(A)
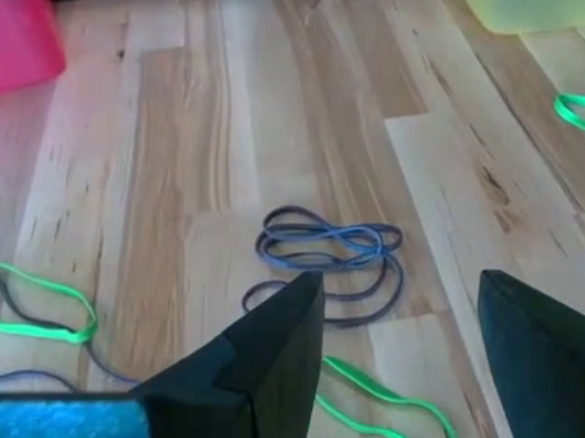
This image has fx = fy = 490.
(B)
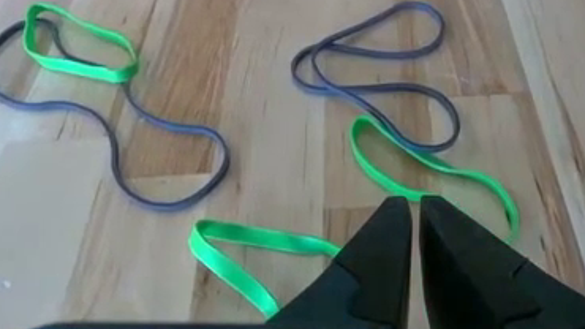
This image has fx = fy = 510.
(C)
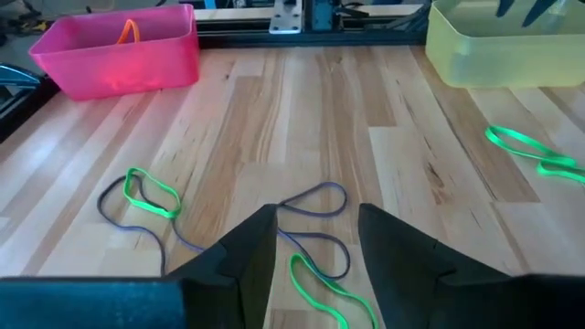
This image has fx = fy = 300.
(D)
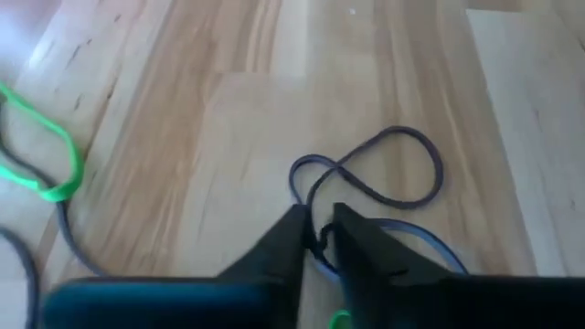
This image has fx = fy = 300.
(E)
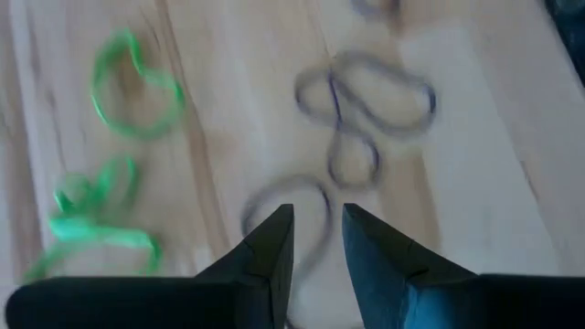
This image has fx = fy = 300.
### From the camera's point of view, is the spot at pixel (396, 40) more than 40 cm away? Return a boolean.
False

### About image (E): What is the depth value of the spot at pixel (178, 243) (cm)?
Approx. 15.8 cm

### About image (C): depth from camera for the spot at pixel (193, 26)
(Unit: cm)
Approx. 40.2 cm

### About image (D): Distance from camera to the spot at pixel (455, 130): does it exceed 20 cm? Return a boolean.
False

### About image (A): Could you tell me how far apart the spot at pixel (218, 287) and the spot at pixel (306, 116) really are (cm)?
Approx. 13.7 cm

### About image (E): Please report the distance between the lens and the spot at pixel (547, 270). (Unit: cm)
Approx. 15.4 cm

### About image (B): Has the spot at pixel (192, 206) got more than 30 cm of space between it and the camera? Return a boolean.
False

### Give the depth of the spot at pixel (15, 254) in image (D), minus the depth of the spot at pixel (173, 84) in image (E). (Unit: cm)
-6.9 cm

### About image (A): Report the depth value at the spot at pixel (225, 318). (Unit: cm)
Approx. 25.3 cm

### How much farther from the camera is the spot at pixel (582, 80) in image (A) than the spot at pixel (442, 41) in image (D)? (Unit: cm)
18.8 cm

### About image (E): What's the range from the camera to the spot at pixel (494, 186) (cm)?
Approx. 16.2 cm

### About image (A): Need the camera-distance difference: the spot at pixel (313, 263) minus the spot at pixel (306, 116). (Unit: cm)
Approx. -7.1 cm

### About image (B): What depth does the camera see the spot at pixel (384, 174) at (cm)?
Approx. 19.1 cm

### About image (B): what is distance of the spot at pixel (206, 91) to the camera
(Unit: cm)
Approx. 23.2 cm

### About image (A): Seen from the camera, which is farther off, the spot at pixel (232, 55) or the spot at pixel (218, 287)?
The spot at pixel (232, 55)

